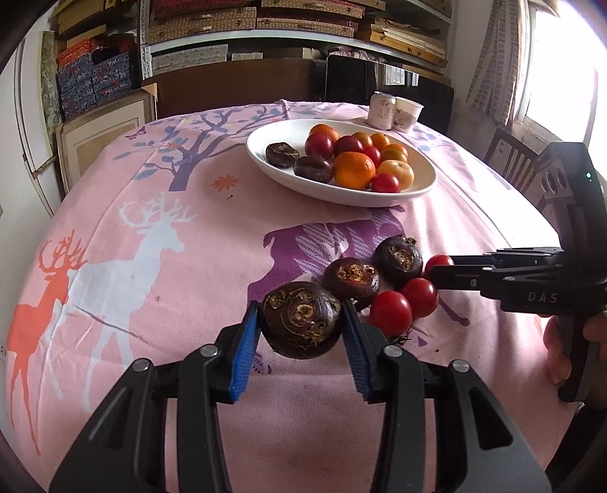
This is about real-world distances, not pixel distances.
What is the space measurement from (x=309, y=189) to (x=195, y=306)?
14.0 cm

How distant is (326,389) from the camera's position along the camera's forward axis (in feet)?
0.40

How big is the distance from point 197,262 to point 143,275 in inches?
1.97

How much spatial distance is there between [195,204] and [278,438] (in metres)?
0.23

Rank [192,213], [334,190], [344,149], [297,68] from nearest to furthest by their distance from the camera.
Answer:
[334,190] → [192,213] → [344,149] → [297,68]

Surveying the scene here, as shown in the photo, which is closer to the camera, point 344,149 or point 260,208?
point 260,208

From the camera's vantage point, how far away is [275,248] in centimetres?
19.7

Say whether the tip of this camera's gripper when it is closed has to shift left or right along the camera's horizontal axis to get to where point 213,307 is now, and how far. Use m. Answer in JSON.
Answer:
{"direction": "left", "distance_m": 0.061}

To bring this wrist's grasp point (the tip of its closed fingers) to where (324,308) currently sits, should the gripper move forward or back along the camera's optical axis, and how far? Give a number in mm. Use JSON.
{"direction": "back", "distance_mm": 28}

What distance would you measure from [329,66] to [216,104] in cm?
60.9

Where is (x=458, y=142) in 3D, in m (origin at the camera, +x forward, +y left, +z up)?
(1.269, -1.142, 0.775)

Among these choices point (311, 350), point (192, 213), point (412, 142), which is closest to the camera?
point (311, 350)

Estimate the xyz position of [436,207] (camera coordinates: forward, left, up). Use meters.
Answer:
(0.266, -0.180, 0.056)

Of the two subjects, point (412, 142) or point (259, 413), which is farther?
point (412, 142)

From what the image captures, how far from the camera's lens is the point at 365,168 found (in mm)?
226

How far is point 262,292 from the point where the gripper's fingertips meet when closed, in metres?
0.04

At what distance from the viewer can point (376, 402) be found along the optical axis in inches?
2.40

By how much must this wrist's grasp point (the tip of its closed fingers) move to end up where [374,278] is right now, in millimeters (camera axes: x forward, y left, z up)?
(27, -52, 14)

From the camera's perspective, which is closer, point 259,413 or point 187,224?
point 259,413

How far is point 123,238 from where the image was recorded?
185mm

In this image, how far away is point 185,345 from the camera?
13.1 centimetres

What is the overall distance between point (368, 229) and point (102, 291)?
0.26 meters

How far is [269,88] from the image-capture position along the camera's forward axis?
0.98 m

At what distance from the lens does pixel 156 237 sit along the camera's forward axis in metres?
0.19

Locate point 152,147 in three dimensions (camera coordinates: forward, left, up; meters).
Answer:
(0.349, 0.283, 0.195)

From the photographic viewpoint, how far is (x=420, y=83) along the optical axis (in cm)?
103.8

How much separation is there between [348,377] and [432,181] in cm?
23.8
